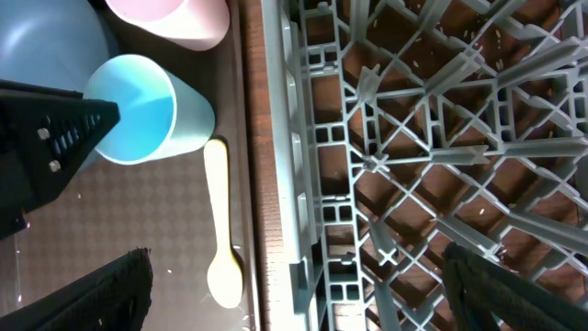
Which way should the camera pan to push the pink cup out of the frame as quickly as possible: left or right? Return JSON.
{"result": "right"}
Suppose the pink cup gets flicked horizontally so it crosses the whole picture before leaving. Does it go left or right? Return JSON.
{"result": "right"}
